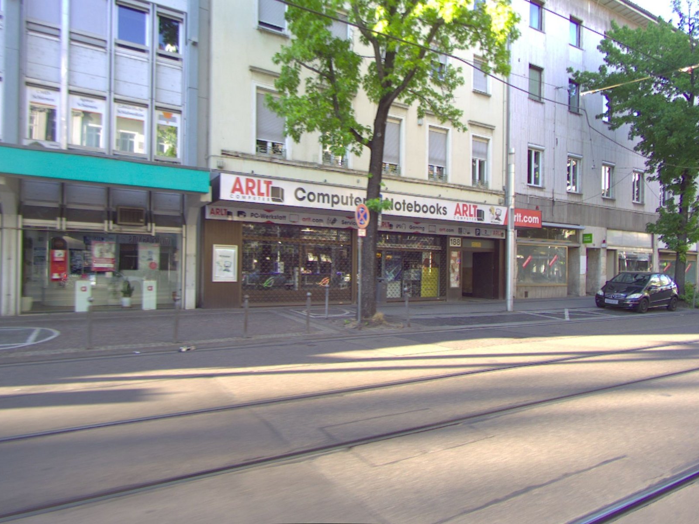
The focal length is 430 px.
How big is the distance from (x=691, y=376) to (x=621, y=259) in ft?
87.7

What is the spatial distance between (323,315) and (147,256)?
228 inches

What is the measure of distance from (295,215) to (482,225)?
897cm

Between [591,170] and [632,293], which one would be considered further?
[591,170]

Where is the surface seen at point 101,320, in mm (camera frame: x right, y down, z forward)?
(-6862, 1548, 11525)

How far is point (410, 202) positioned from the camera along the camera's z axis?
15.7m

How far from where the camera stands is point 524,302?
64.4 feet

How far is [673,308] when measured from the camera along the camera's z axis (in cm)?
1942

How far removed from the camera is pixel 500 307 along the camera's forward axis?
17344mm

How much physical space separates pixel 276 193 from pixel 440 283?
30.6 ft

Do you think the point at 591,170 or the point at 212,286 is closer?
the point at 212,286

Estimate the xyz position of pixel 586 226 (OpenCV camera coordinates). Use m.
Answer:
(13.30, -1.90, 24.89)

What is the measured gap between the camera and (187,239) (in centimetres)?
1331

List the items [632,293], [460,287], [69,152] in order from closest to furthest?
[69,152], [632,293], [460,287]

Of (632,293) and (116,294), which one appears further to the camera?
(632,293)

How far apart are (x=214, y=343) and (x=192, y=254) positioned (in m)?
5.29

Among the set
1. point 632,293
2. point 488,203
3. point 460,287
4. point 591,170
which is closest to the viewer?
point 632,293

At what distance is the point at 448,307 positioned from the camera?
54.3ft

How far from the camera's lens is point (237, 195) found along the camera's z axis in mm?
12263

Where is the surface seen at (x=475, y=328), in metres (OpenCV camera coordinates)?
(3.50, 1.77, 12.16)

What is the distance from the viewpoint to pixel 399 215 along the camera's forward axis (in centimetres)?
1541

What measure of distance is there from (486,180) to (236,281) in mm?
12868

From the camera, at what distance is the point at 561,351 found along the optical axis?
8512mm
